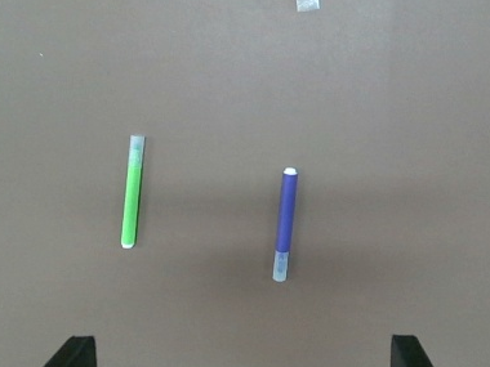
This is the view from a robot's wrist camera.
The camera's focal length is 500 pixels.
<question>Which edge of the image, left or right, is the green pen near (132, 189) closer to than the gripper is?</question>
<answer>left</answer>
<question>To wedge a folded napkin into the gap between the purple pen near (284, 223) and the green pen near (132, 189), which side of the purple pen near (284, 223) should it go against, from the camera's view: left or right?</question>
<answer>left</answer>
